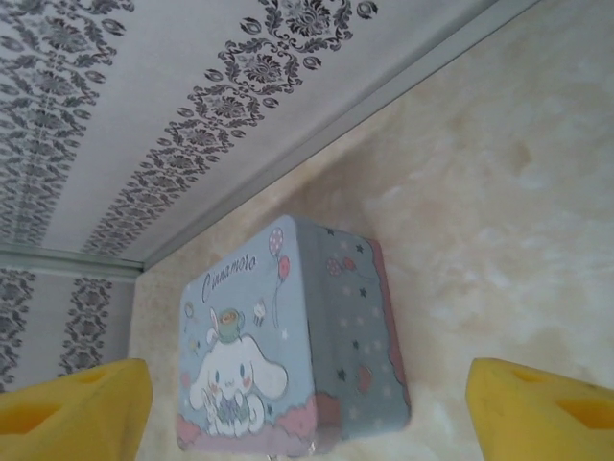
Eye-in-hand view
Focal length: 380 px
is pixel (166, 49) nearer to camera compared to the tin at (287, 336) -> no
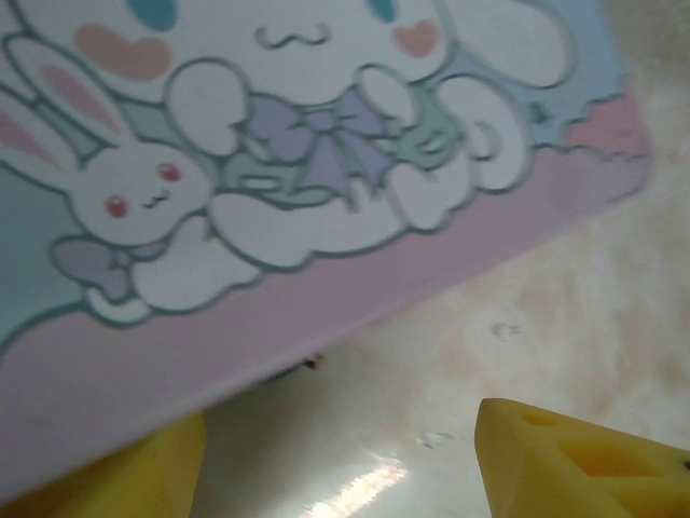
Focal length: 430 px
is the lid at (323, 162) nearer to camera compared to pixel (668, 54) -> yes
